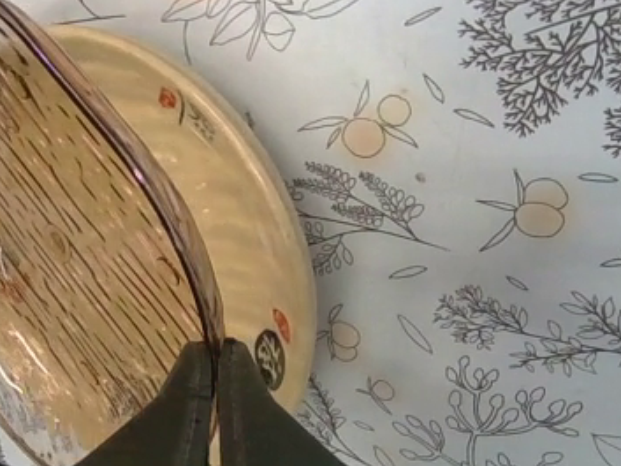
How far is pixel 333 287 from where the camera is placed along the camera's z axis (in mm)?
204

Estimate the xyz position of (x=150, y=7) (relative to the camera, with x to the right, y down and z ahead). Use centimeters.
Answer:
(-4.6, -6.5, 19.9)

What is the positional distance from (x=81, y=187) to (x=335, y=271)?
0.075 meters

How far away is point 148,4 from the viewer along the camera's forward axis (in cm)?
19.9

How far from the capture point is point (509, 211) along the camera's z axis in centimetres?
17.6

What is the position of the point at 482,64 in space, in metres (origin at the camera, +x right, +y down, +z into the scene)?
(0.039, -0.039, 0.167)

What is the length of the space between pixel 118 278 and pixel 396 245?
0.076 metres

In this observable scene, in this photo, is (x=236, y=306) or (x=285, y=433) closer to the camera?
(x=285, y=433)

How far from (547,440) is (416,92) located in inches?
3.91

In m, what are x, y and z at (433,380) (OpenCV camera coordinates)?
(0.035, 0.042, 0.200)

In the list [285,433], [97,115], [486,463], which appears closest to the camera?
[285,433]

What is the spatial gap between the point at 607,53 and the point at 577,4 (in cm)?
1.2

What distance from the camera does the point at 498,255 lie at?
180 millimetres

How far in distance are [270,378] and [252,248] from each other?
0.130 ft

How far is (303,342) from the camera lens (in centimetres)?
18.9

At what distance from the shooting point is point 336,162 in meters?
0.191

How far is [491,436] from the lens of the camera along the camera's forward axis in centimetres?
19.9

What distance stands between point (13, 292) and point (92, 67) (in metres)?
0.077

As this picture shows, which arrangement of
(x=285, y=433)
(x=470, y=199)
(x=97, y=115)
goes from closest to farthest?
(x=285, y=433), (x=97, y=115), (x=470, y=199)

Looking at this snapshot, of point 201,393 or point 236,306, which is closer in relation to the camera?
point 201,393

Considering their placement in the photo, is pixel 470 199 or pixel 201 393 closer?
pixel 201 393

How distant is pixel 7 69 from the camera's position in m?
0.166

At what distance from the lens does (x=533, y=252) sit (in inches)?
6.96
